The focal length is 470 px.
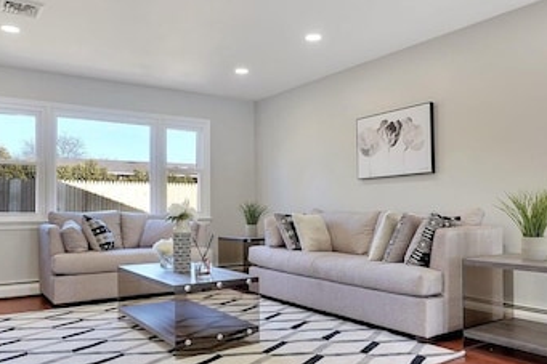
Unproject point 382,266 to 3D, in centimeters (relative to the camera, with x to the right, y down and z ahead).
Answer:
(83, 65, 351)

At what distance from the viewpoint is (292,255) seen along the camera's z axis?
4.47 metres

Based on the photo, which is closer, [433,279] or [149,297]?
[433,279]

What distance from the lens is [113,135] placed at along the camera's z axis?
5.91m

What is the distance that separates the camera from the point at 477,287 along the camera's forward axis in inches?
130

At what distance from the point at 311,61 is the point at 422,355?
10.8 feet

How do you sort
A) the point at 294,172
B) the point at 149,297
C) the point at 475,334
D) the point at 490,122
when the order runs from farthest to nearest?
the point at 294,172, the point at 149,297, the point at 490,122, the point at 475,334

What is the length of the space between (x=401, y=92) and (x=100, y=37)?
9.43ft

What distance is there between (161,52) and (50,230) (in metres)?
2.07

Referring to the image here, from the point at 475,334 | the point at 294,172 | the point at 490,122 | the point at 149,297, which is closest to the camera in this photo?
the point at 475,334

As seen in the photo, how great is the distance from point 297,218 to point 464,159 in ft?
5.52

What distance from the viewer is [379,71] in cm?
499

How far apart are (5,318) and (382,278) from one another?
321 cm

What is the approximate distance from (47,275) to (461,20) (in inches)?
177

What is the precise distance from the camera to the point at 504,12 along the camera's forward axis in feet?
12.5

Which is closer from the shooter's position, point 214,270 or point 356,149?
point 214,270

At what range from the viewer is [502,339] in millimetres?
2926

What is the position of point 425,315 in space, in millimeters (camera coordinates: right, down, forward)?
(1049, 917, 3153)

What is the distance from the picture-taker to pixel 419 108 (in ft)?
14.7

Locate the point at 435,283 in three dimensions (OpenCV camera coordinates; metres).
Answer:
(1.13, 0.71, 3.21)

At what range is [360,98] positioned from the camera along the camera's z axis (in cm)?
522

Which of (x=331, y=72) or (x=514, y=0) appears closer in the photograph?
(x=514, y=0)

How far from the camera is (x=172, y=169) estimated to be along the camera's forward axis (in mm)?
6326
